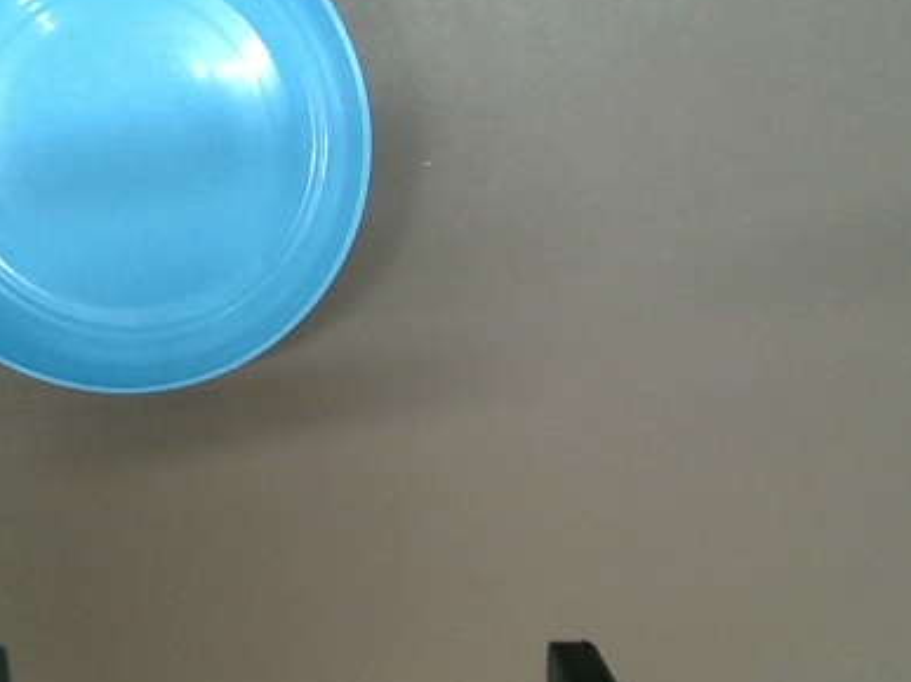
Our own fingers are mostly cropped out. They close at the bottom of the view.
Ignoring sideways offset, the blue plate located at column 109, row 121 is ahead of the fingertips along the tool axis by 8in.
